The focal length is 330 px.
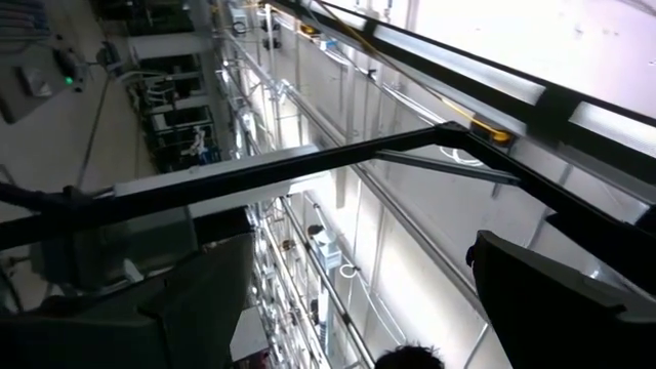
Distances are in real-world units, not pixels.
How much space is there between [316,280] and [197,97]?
3.22m

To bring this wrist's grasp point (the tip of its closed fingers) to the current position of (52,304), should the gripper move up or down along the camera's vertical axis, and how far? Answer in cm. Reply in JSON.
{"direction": "down", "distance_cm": 21.8}

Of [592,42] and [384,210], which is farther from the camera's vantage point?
[384,210]

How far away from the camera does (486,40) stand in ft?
6.58

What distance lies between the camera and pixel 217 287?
0.08 metres

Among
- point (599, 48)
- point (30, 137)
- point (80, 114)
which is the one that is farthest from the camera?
point (80, 114)

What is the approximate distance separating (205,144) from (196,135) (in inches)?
6.96

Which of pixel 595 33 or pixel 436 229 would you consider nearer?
pixel 595 33

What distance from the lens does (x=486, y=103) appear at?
1294 mm

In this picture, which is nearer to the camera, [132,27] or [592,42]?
[592,42]

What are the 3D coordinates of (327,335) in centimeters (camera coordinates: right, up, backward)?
(-5.0, -212.5, -475.6)

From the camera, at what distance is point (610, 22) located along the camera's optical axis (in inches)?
57.38

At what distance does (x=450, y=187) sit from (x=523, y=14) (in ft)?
4.00

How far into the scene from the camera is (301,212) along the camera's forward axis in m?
5.10

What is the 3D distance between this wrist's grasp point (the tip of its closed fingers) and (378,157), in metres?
0.63

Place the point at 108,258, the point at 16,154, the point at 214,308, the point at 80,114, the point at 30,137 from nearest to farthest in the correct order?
the point at 214,308 → the point at 108,258 → the point at 16,154 → the point at 30,137 → the point at 80,114

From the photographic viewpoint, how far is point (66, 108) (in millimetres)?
3217

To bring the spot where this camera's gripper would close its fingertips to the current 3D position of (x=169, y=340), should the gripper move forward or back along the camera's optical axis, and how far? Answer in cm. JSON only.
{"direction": "back", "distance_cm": 4.8}

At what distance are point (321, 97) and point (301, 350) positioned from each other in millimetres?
3572

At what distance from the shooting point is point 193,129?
4.98 metres

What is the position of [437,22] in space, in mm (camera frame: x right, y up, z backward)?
(750, 1170, -2333)

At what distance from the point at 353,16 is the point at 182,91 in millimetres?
3562

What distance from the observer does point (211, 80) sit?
4946 mm

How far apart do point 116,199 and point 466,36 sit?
223.5 cm

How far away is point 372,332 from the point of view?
4246 millimetres

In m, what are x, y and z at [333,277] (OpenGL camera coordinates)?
(0.038, -1.263, -4.686)

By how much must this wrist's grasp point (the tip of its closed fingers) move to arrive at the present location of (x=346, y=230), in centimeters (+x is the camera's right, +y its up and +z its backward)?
(19.5, -52.5, -415.9)
